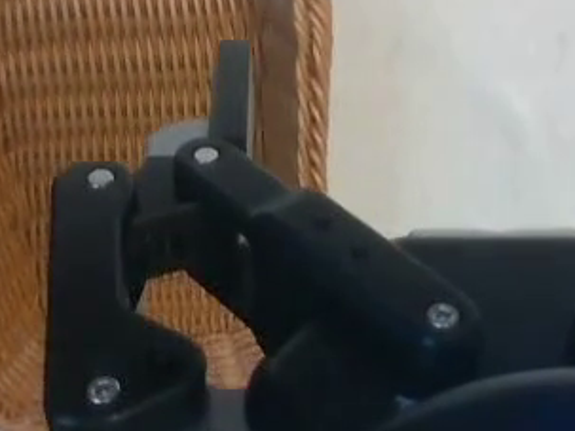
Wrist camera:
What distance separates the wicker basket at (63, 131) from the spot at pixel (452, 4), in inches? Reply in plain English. As the crow flies, the wicker basket at (63, 131) to the spot at pixel (452, 4) is 8 in.
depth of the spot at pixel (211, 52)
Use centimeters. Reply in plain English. The distance from the camera to the spot at pixel (211, 52) is 54 cm.
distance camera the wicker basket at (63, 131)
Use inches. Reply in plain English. The z-distance from the camera to the wicker basket at (63, 131) is 22 in.
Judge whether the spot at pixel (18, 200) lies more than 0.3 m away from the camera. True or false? True
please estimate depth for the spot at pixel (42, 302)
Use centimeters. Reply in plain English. The estimated depth of the spot at pixel (42, 302) from the camera is 65 cm.
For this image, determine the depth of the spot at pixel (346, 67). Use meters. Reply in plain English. From where the picture was taken, the spot at pixel (346, 67) is about 0.57 m away.
